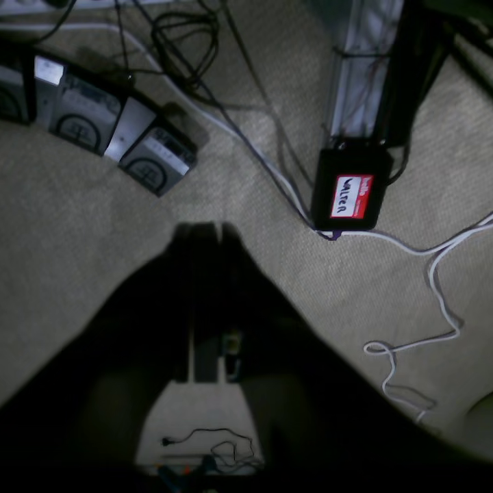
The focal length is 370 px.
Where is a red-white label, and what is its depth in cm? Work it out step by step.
Position in the image: (350, 192)
Opposite edges: (347, 218), (356, 175)
Span in the image = √((356 − 347)² + (218 − 175)²) = 44 px
Physical span ≈ 7.2 cm
Depth = focal length × physical span ÷ span in the image = 370 × 7.2 ÷ 44 = 60.5 cm
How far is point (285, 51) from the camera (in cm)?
53.4
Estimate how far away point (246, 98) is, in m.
0.58
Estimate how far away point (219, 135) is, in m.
0.62
